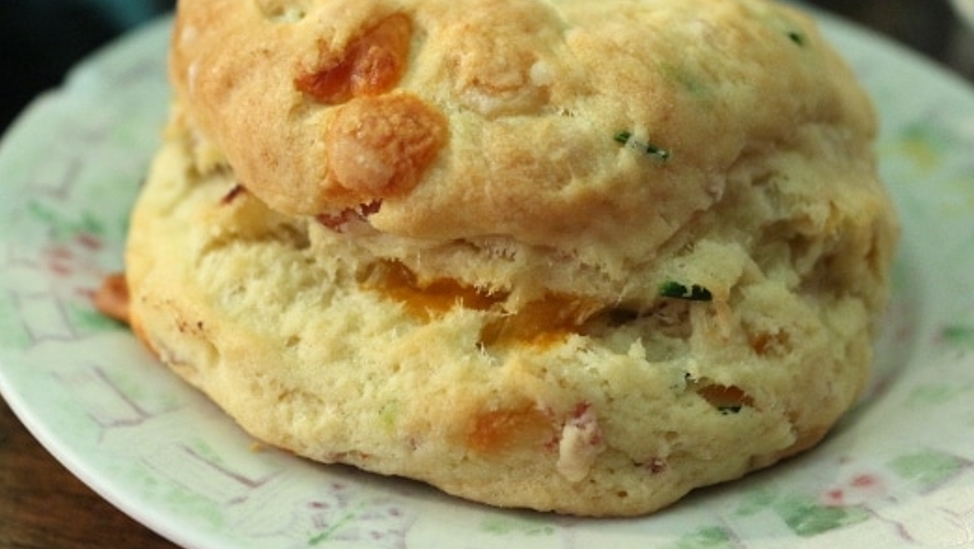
distance camera to the scone at [508, 208]:
18 centimetres.
